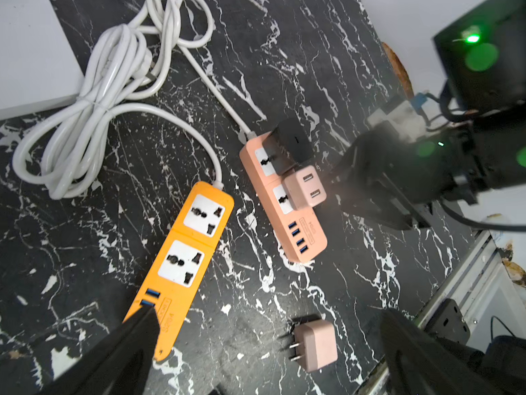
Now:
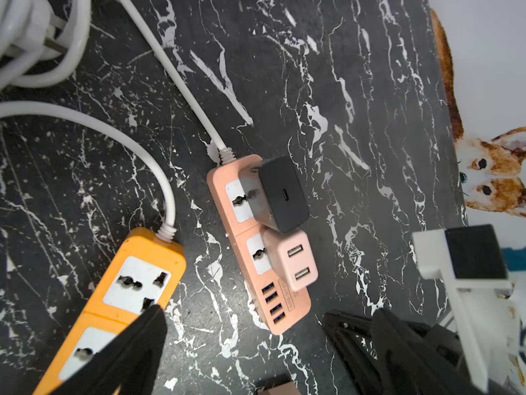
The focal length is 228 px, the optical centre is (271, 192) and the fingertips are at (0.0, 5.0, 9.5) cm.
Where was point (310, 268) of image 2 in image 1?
[320, 190]
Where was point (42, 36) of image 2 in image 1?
[147, 68]
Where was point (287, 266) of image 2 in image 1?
[304, 188]
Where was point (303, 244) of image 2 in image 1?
[313, 174]
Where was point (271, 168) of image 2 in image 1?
[284, 123]
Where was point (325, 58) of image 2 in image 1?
[310, 76]
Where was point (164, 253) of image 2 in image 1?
[219, 194]
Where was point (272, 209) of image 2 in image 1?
[288, 149]
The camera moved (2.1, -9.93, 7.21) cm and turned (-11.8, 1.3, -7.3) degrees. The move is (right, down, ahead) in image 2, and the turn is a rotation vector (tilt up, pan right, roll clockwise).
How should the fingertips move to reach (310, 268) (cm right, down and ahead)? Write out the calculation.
In image 1: (320, 190)
Lens distortion: small
With the camera's turn undone = (320, 190) rotated by (11.8, -1.3, 7.3) degrees = (318, 149)
Disparity in y = 149 − 268 = -119 px
Pixels from centre = 149 − 192 = -43 px
Depth = (focal length × move down − pixels from centre × move ahead) ÷ disparity = (228 × (-9.93) − (-43) × 7.21) ÷ (-119) = (-2264.04 − (-310.03)) ÷ (-119) = -1954.01 ÷ (-119) = 16.4 cm
Right of the camera ≈ 2.8 cm
Down from the camera ≈ 5.1 cm
Offset = (right, down, depth) − fingertips = (2.8, 5.1, 16.4) − (0.0, 5.0, 9.5) = (2.8, 0.1, 6.9) cm
Between the fingers? no
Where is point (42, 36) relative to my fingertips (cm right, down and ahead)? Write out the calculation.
In image 1: (147, 68)
Lens distortion: small
With the camera's turn undone = (147, 68) rotated by (11.8, -1.3, 7.3) degrees = (142, -23)
Disparity in x = 142 − 42 = 100 px
Pixels from centre = 142 − 271 = -129 px
Depth = (focal length × move right − pixels from centre × move ahead) ÷ disparity = (228 × 2.1 − (-129) × 7.21) ÷ 100 = (478.8 − (-930.09)) ÷ 100 = 1408.89 ÷ 100 = 14.1 cm
Right of the camera ≈ -14.3 cm
Down from the camera ≈ -9.1 cm
Offset = (right, down, depth) − fingertips = (-14.3, -9.1, 14.1) − (0.0, 5.0, 9.5) = (-14.3, -14.1, 4.6) cm
Between the fingers? no
